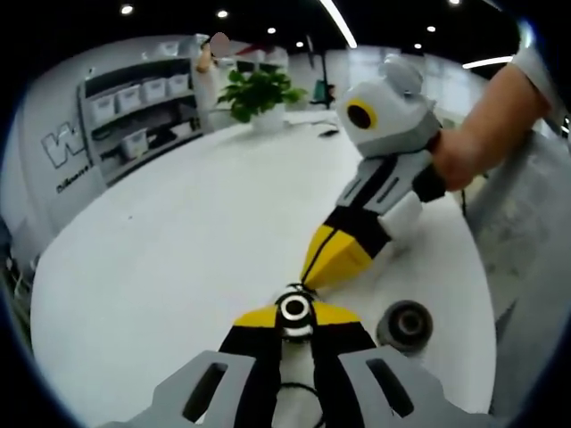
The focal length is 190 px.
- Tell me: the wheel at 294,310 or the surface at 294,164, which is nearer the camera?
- The wheel at 294,310 sits closer.
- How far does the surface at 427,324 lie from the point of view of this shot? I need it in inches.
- Roughly 3.6 inches from the viewpoint.
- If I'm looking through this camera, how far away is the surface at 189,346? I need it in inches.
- Close to 4.4 inches.
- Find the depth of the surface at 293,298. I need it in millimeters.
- Estimated at 129 millimeters.
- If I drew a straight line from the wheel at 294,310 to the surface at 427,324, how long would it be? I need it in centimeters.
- That's roughly 9.8 centimeters.
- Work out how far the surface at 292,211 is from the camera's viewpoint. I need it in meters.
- Estimated at 0.249 meters.
